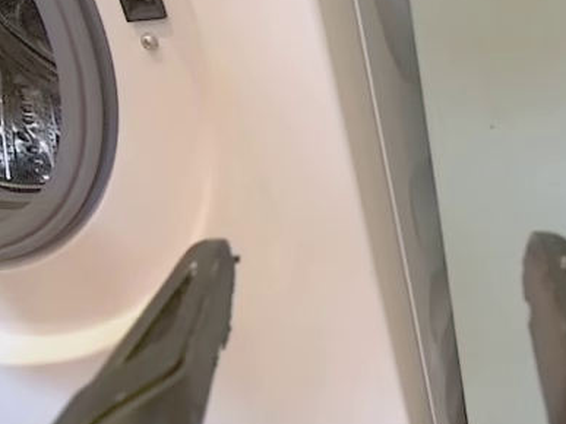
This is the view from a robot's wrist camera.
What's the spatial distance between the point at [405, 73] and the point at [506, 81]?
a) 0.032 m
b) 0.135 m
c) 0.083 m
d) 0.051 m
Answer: d
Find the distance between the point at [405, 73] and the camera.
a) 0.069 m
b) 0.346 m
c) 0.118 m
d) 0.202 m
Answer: b
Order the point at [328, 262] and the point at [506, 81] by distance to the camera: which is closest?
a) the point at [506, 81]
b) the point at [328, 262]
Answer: a
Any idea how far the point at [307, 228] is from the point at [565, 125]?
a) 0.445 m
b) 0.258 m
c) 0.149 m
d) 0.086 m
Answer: c
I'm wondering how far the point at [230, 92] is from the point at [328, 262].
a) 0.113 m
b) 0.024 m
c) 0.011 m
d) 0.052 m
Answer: a
